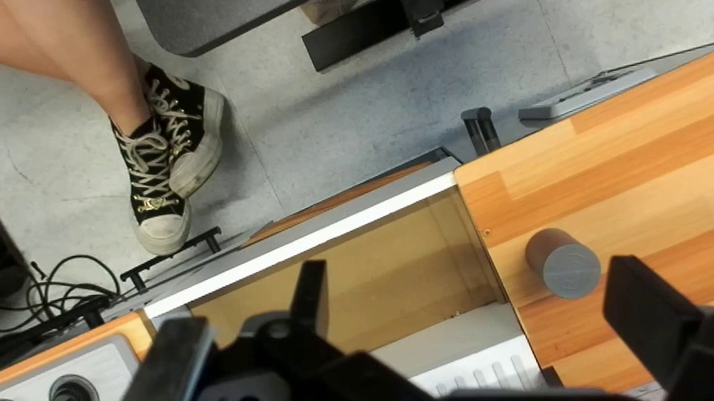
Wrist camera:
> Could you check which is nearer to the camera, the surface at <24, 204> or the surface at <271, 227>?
The surface at <271, 227>
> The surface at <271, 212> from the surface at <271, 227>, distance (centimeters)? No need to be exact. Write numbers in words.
Twenty-seven centimetres
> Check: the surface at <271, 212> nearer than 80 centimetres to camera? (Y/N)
N
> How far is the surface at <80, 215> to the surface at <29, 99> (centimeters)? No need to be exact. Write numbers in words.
Twenty-six centimetres
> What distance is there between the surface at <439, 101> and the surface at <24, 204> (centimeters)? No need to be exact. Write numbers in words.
Ninety centimetres
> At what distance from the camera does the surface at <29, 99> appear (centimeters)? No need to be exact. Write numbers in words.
One hundred ten centimetres
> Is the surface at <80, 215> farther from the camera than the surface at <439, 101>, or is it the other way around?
The surface at <80, 215>
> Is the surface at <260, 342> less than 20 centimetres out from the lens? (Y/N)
Y
